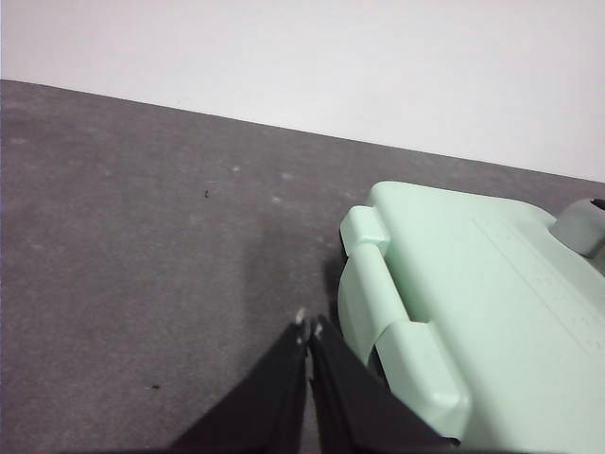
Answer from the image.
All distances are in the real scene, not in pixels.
The vector from point (371,324) to point (381,92) has a length of 541 millimetres.
As the crow flies, point (202,211) to point (519,359) is 307 millimetres.
With point (387,212) set to zero depth, point (381,92) sits at 384 millimetres.
The distance from the camera to point (519,359) is 196 millimetres.
The distance from the camera to point (378,307) is 234 millimetres.
